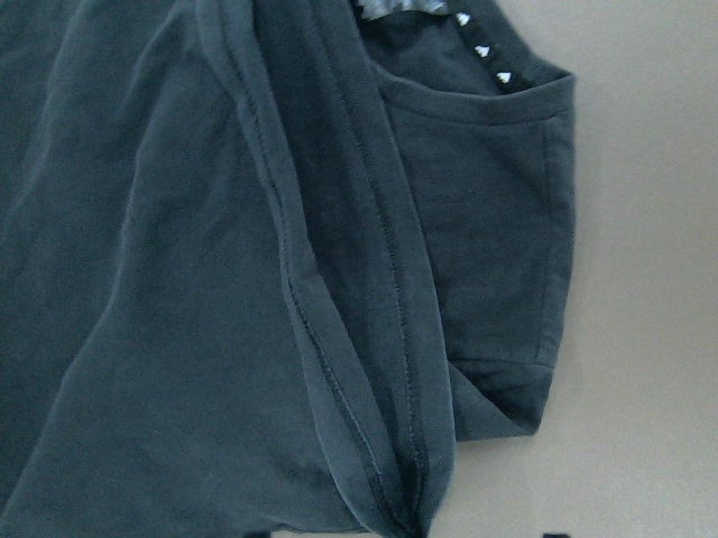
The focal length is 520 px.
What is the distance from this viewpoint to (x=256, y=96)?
288mm

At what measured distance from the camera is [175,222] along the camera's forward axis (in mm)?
303

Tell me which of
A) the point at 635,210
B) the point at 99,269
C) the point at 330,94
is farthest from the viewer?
the point at 99,269

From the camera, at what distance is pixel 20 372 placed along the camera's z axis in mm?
320

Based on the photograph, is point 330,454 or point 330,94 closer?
point 330,454

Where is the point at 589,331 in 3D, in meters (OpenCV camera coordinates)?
(0.116, 0.032, 0.264)

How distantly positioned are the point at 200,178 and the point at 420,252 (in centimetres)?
13.5

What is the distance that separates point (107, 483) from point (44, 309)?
0.112m

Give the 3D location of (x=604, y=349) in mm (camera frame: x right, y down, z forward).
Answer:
(123, 41, 262)

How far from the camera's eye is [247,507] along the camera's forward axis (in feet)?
0.931

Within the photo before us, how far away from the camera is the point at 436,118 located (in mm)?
278

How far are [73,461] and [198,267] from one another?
0.137 m

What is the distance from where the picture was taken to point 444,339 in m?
0.274

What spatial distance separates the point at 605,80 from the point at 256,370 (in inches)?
9.50

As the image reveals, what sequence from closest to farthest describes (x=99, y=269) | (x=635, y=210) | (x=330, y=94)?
(x=635, y=210) < (x=330, y=94) < (x=99, y=269)

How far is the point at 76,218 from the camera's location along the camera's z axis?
318 mm

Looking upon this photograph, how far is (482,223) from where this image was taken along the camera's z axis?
27.4 cm

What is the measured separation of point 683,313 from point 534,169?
10.2 centimetres

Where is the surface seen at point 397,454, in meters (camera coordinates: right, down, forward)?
(0.019, 0.096, 0.266)

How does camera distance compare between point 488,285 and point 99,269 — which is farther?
point 99,269

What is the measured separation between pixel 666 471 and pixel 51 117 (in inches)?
15.90

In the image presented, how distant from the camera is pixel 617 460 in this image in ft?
0.851
